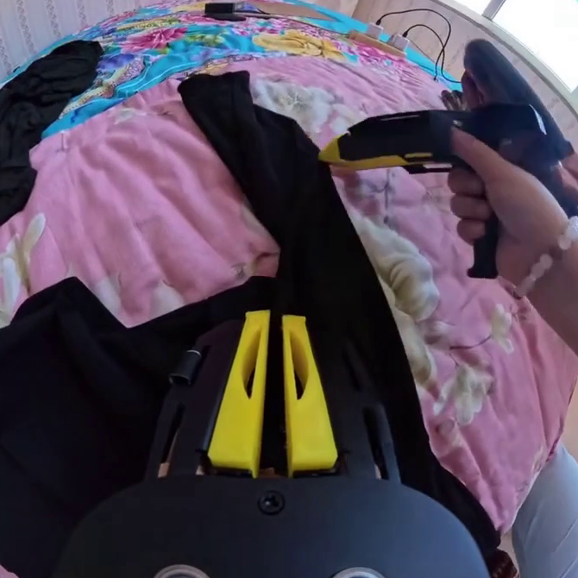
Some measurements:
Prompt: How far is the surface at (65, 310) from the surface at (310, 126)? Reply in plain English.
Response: Between the surface at (65, 310) and the surface at (310, 126), the distance is 13.2 inches.

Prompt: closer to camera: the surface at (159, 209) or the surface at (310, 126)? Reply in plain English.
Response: Comparing the surface at (159, 209) and the surface at (310, 126), the smaller distance from the camera belongs to the surface at (159, 209).

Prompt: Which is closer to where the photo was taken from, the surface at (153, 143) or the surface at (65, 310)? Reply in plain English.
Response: Between the surface at (65, 310) and the surface at (153, 143), the nearer to the camera turns out to be the surface at (65, 310).

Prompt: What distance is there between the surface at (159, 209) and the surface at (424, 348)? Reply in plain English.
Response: Taking depth into account, the surface at (159, 209) and the surface at (424, 348) are 11.4 inches apart.

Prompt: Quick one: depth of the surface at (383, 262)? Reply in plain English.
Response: The camera's distance to the surface at (383, 262) comes out to 9.4 inches.

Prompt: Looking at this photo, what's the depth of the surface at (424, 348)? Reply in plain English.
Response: The depth at the surface at (424, 348) is 8.5 inches.

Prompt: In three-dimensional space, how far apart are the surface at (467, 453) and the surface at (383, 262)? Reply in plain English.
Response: From the surface at (467, 453) to the surface at (383, 262) it is 9.0 inches.

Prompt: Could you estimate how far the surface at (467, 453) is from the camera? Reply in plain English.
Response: The distance between the lens and the surface at (467, 453) is 7.1 inches.

